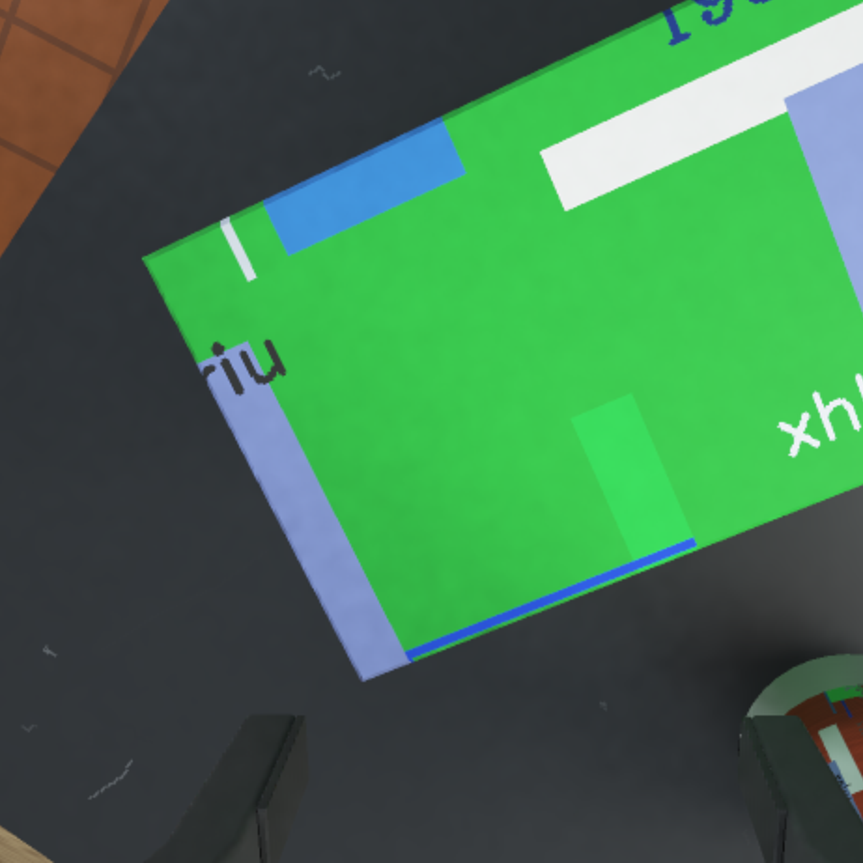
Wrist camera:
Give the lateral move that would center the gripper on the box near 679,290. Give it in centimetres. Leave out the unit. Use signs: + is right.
2.1
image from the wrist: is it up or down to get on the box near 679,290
up
